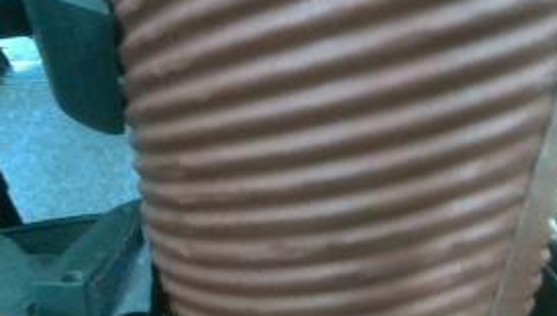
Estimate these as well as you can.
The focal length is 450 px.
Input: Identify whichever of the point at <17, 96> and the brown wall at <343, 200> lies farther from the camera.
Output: the point at <17, 96>
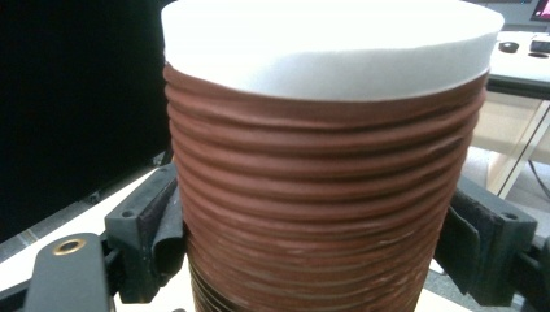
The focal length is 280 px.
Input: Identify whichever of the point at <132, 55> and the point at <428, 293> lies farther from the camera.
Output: the point at <132, 55>
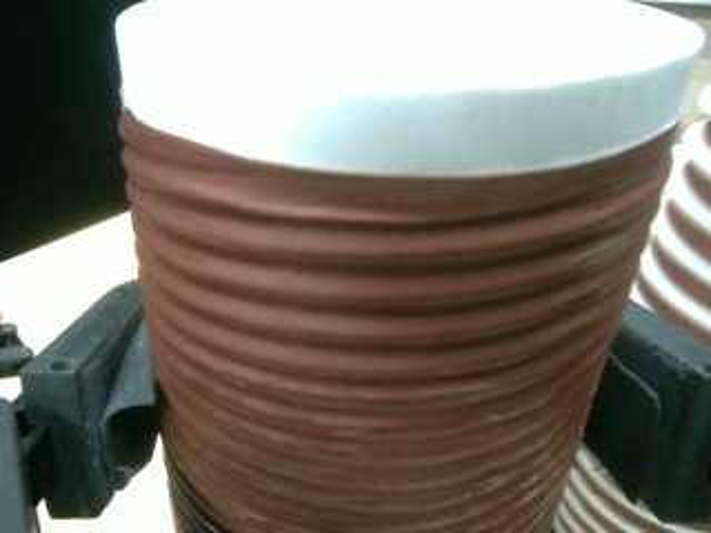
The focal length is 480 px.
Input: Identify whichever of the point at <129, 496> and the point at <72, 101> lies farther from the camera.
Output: the point at <72, 101>
